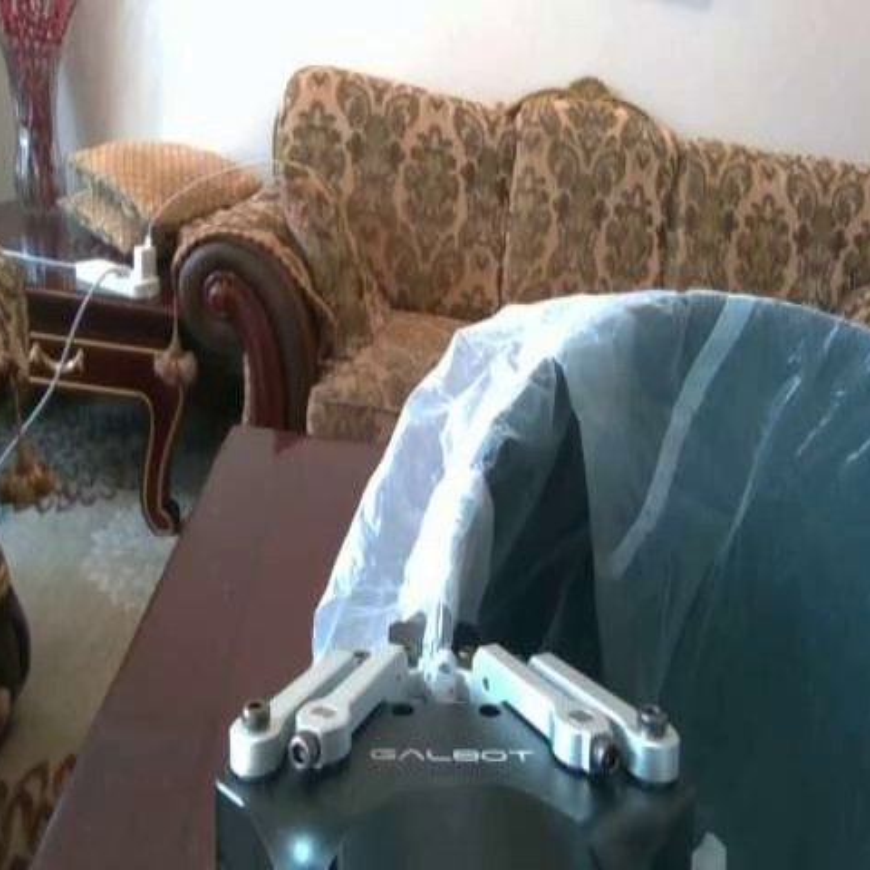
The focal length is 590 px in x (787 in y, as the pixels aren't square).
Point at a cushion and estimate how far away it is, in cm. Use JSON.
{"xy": [595, 171], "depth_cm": 188.3}
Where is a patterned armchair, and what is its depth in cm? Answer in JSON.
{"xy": [417, 212], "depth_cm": 187.2}
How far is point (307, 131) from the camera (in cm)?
182.1
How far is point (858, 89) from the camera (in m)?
2.10
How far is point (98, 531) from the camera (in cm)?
154.8
